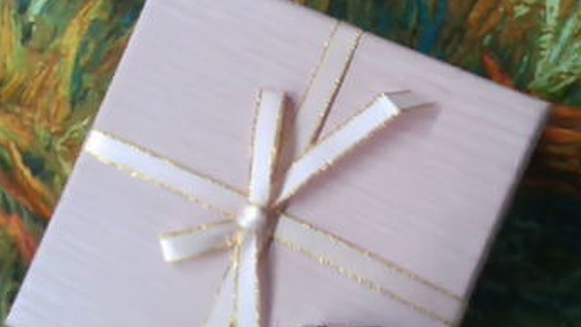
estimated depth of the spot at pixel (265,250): 11.1 in
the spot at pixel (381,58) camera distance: 10.6 in
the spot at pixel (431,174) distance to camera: 10.5 in
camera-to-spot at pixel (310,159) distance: 10.8 in
